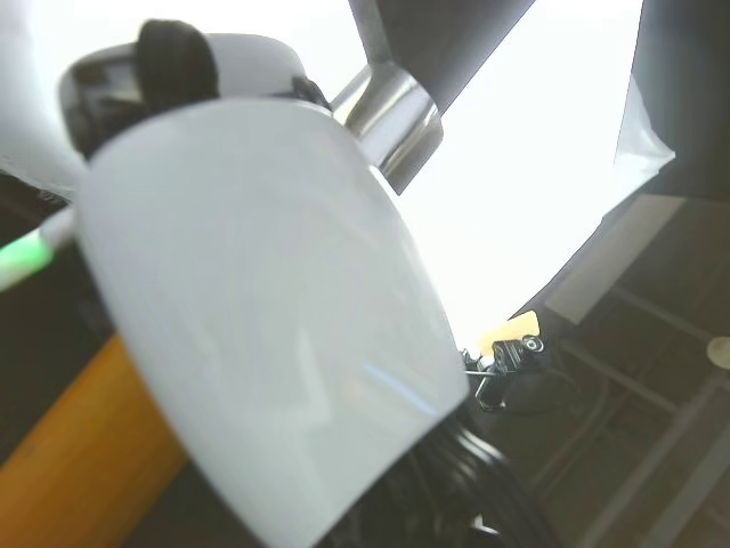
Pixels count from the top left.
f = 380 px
**Question:** More than 340 centimeters between the camera and pixel (526, 393)?
**Answer:** No.

**Question:** Along the viewing direction, how far away is pixel (570, 407), in centimeters? Tell me briefly.
**Answer:** 236 centimeters, roughly.

**Question:** Estimate the distance between the camera and pixel (690, 353). Measure in centimeters. Tell me briefly.
**Answer:** 211 centimeters, roughly.

**Question:** I want to know how far pixel (615, 333) is from the camera. Measure in centimeters. Tell me briefly.
**Answer:** Somewhere near 228 centimeters.

